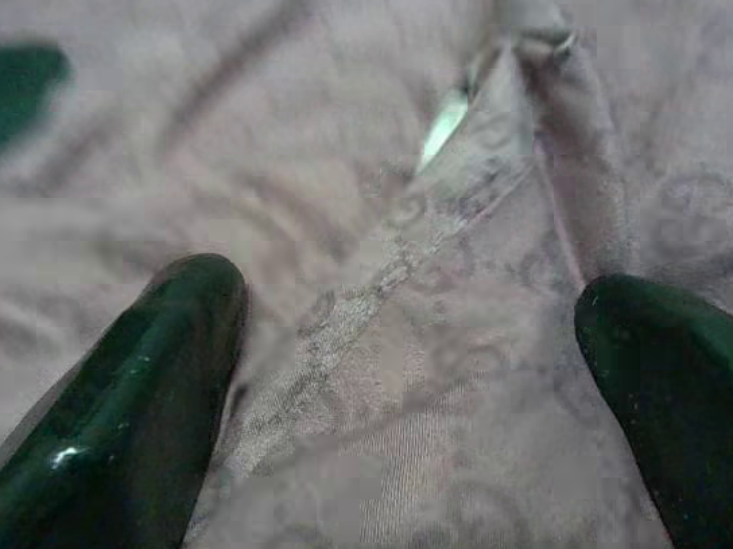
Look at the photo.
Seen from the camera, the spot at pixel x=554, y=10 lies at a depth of 12 cm.
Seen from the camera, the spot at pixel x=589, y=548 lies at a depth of 8 cm.
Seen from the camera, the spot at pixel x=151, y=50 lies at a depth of 12 cm.
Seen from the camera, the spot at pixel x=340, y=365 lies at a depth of 10 cm.
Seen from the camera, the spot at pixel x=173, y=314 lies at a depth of 8 cm.
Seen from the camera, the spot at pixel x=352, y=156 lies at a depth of 11 cm.
